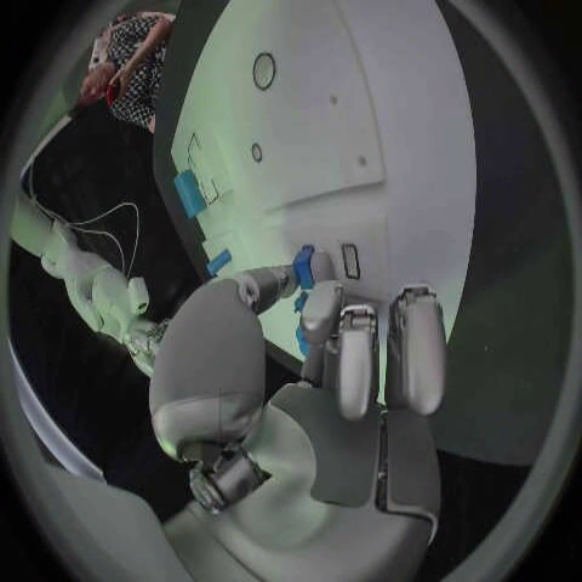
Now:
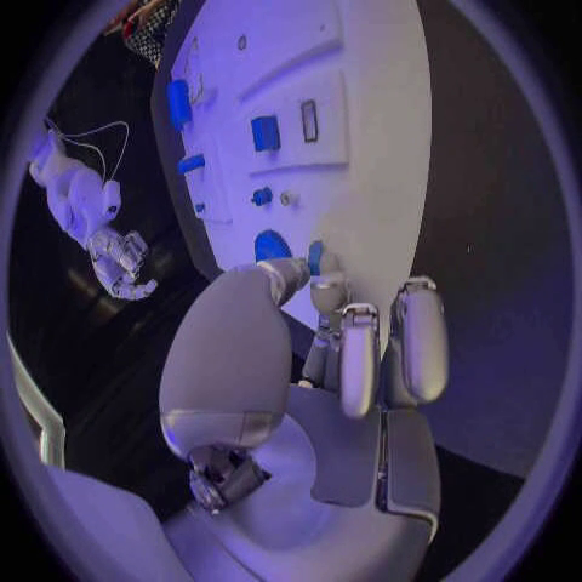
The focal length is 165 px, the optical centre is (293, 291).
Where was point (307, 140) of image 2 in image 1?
[348, 275]
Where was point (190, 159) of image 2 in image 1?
[218, 258]
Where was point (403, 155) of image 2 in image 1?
[437, 294]
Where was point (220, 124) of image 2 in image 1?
[243, 225]
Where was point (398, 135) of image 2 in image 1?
[435, 278]
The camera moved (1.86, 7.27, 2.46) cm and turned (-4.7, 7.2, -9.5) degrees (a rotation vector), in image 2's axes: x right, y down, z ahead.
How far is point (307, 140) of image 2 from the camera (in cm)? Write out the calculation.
In image 1: (348, 275)
Lens distortion: too large to triangulate
Depth by eye ~ 9.9 cm
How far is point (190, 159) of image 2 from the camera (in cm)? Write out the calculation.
In image 1: (218, 258)
Lens distortion: too large to triangulate
Depth by eye ~ 17.4 cm
